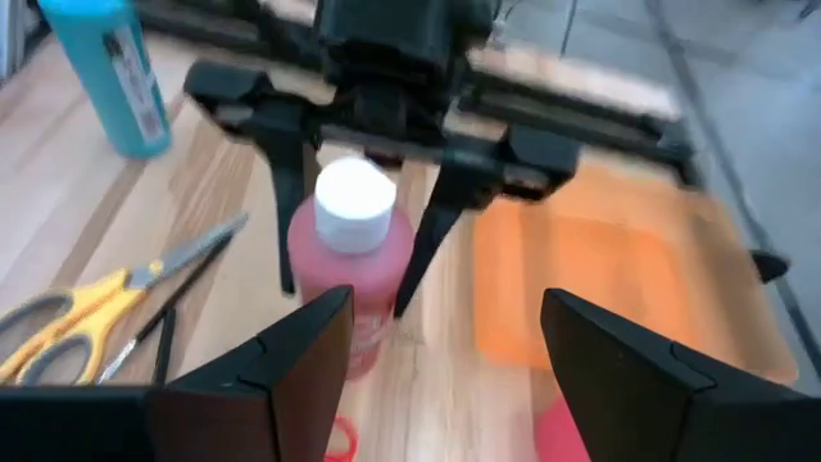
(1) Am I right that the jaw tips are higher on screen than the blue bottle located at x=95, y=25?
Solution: no
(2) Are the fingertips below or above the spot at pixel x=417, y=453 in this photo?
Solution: above
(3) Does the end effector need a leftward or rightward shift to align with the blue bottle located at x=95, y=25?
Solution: left
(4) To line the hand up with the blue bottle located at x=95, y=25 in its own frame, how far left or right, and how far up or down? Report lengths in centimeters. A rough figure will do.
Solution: 22 to the left, 9 up
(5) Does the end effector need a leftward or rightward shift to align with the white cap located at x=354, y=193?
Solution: left
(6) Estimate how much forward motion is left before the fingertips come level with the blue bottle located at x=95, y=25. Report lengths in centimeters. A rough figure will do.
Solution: 20
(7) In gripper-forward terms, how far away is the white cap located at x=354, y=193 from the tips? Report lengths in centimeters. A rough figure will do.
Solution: 3
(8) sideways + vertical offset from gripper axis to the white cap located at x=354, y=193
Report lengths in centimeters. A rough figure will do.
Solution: 3 to the left, 2 up
